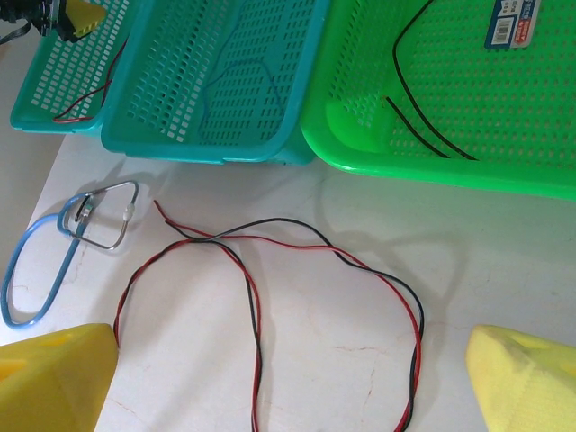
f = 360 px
1. How far ahead of your fingertips is the small blue-and-white sticker seen at column 513, row 22, counting only the way the gripper faces? Tell me briefly.
Estimated 11.2 inches.
2. Estimate the sideways and vertical offset of the bright green basket seen at column 502, row 103 from the gripper's line of sight. Tell me briefly.
Roughly 7.0 inches to the right and 0.9 inches up.
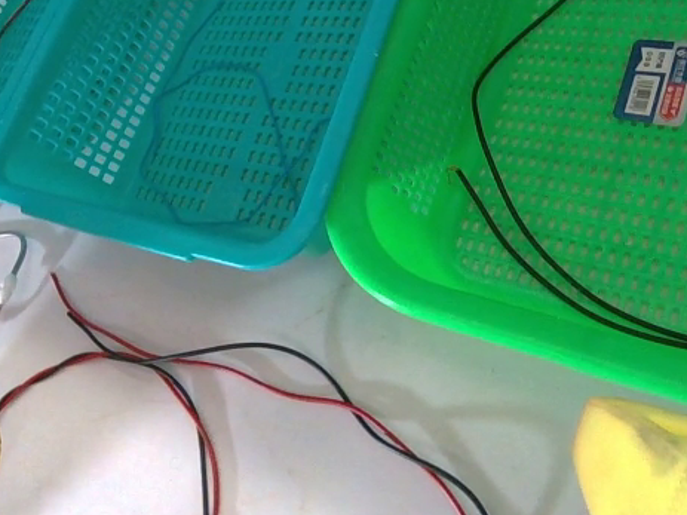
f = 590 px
3. How far ahead of your fingertips is the bright green basket seen at column 641, row 207, counting only the way the gripper faces? Tell me briefly.
Estimated 8.4 inches.
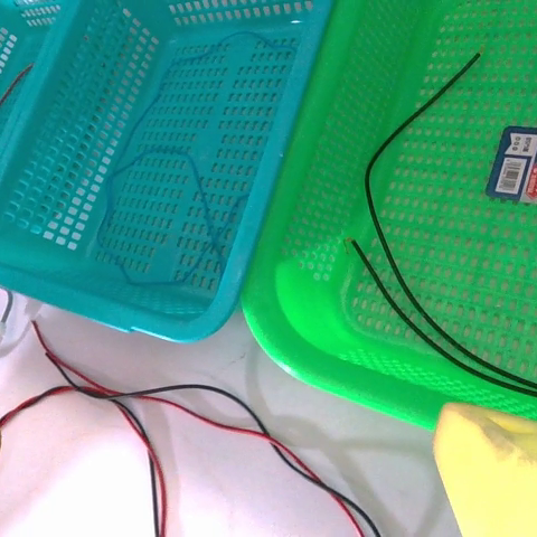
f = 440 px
4. How far ahead of your fingertips is the printed tag seen at column 529, row 151, counting only the way the gripper faces? Tell me briefly.
Estimated 9.0 inches.
